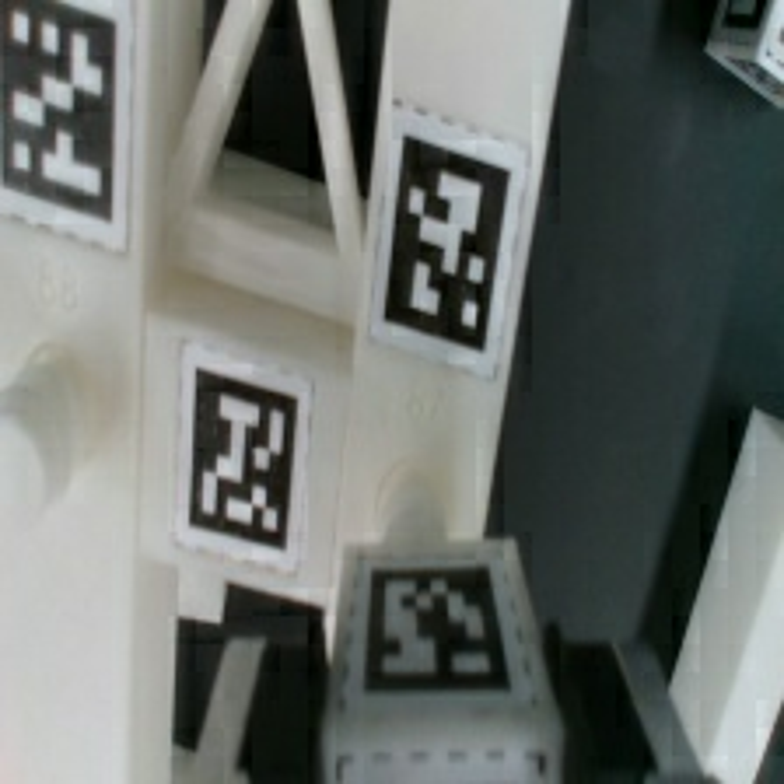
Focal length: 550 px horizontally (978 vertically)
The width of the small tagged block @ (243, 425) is 2.7cm.
